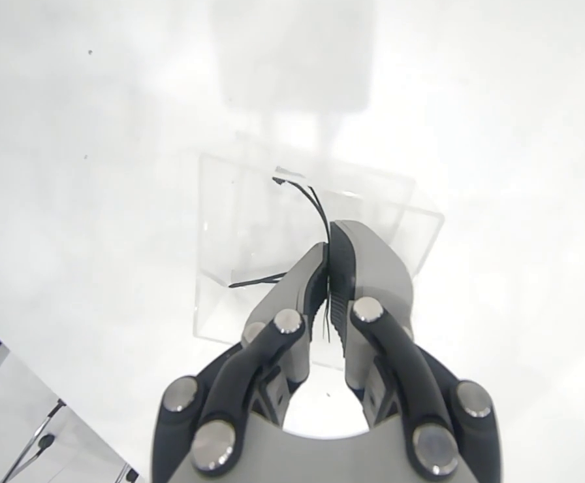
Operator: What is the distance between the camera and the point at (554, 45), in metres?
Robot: Maybe 0.103m.
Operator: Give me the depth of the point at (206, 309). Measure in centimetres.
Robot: 20.0cm or so.
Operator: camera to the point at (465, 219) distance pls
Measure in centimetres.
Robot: The depth is 14.0cm.
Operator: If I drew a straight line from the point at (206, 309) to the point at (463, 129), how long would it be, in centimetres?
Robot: About 18.1cm.
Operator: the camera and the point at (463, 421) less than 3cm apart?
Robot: No.
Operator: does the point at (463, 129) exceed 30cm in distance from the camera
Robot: No.
